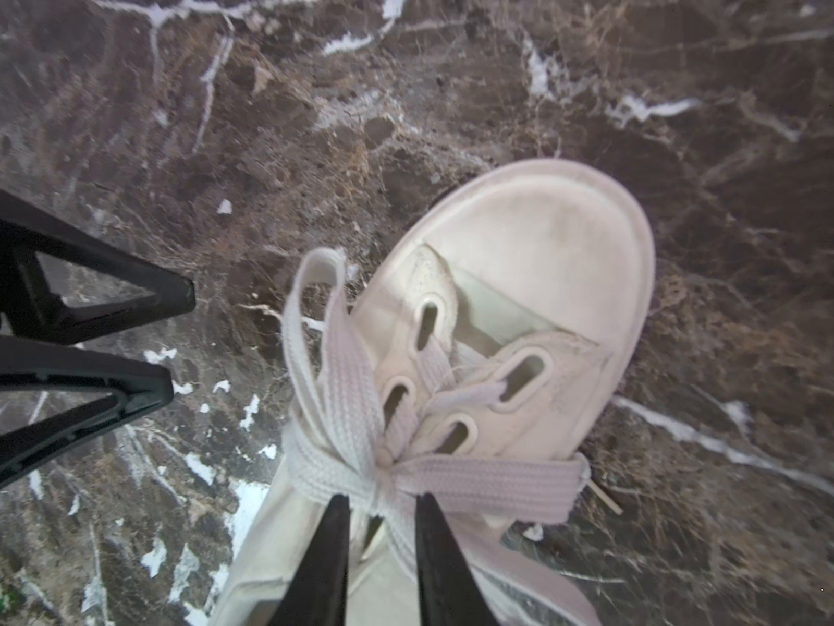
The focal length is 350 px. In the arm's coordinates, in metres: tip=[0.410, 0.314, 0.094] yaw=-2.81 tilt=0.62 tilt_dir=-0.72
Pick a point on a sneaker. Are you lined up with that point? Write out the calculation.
Sneaker: at (475, 357)
Going straight down, the gripper lands at: (394, 491)
Gap right in the picture ≈ 0.024 m
Gap up in the picture ≈ 0.038 m
Picture right, in the arm's axes = (cos(yaw), sin(yaw)) = (cos(-2.81), sin(-2.81)) = (-0.946, -0.326)
Picture up, in the arm's axes = (-sin(yaw), cos(yaw)) = (0.326, -0.946)
Move = gap right × picture right + gap up × picture up = 0.024 × (-0.946, -0.326) + 0.038 × (0.326, -0.946) = (-0.010, -0.044) m
Goal = tip + move = (0.410, 0.314) + (-0.010, -0.044) = (0.400, 0.270) m
Length of the move = √((-0.010)² + (-0.044)²) = 0.045 m
Lined up (within 0.02 m)? 0.045 ≥ 0.02, so no
